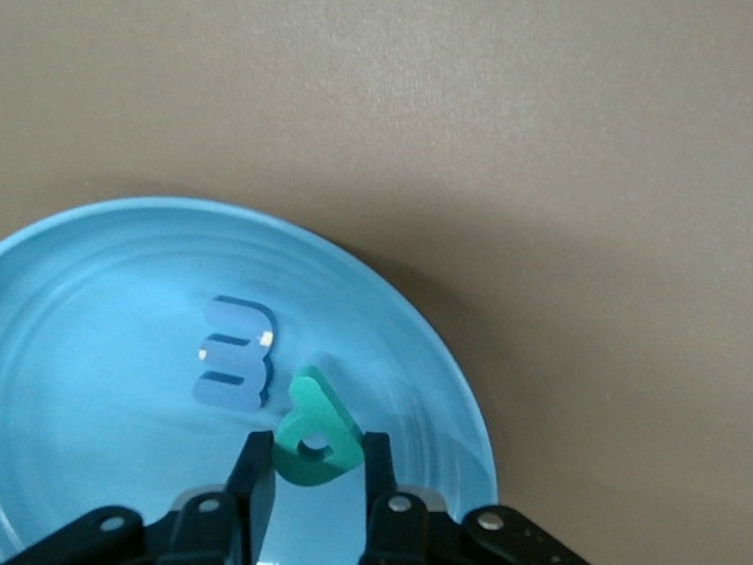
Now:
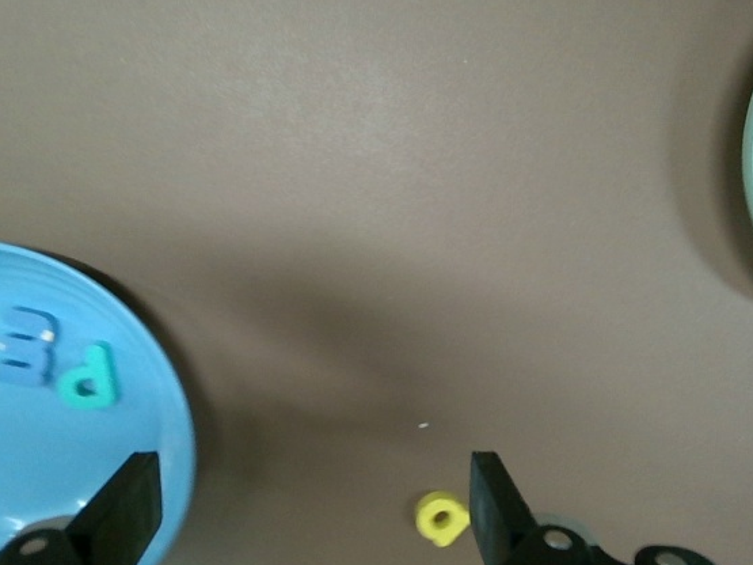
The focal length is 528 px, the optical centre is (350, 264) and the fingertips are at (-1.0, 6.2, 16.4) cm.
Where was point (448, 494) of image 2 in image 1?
out of view
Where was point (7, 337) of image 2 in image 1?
[211, 341]
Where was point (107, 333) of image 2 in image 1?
[350, 334]
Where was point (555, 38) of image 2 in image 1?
out of view
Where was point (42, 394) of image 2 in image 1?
[258, 421]
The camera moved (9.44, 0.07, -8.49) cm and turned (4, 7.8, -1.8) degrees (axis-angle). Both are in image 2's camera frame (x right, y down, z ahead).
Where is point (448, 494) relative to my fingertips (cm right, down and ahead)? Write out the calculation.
Match in image 1: out of view, so can't triangulate
Estimated depth ≈ 28.3 cm
Right of the camera = (x - centre x) × depth / focal length = (448 - 350) × 28.3 / 528 = 5.3 cm
Down from the camera = (y - centre y) × depth / focal length = (494 - 264) × 28.3 / 528 = 12.3 cm
From the fingertips = (right, down, depth) - fingertips = (5.3, 12.3, 28.3) - (-1.0, 6.2, 16.4) = (6.3, 6.1, 11.9) cm
Between the fingers? no
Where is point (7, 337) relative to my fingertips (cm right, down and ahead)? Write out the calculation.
Match in image 1: (211, 341)
Lens distortion: small
Corrected for the turn = (211, 341) rotated by (-4, -7.8, 1.8) degrees = (125, 378)
Shift in x = 125 - 7 = 118 px
Pixels from centre = 125 - 350 = -225 px
Depth = (focal length × move right - pixels from centre × move ahead) / shift = (528 × 9.44 - (-225) × (-8.49)) / 118 = (4984.32 - 1910.25) / 118 = 3074.07 / 118 = 26.1 cm
Right of the camera ≈ -17.2 cm
Down from the camera ≈ 3.7 cm
From the fingertips = (right, down, depth) - fingertips = (-17.2, 3.7, 26.1) - (-1.0, 6.2, 16.4) = (-16.2, -2.5, 9.7) cm
Between the fingers? no
